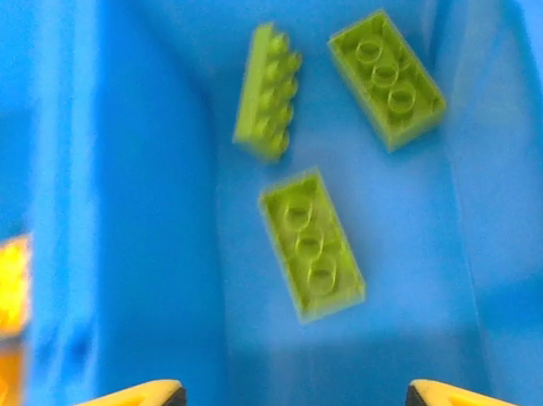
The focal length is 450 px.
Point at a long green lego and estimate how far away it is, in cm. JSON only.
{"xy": [401, 101], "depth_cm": 22.0}
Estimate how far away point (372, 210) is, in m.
0.23
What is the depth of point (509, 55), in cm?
13.5
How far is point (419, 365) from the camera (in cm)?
21.1
